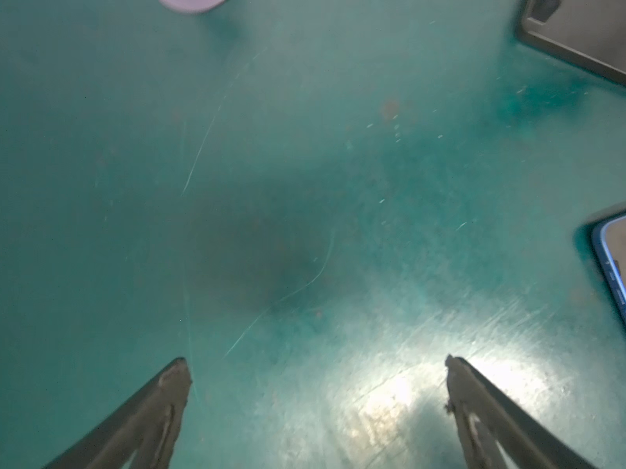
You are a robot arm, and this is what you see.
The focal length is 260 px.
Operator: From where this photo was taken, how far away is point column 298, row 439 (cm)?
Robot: 17.0 centimetres
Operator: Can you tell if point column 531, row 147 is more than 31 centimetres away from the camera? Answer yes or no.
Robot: no
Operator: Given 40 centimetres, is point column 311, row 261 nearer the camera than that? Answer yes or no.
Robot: yes
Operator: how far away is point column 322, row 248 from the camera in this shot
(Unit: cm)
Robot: 18.3 centimetres
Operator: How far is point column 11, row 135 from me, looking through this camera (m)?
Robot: 0.191 metres
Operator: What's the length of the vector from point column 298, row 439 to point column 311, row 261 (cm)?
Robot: 10.6 centimetres
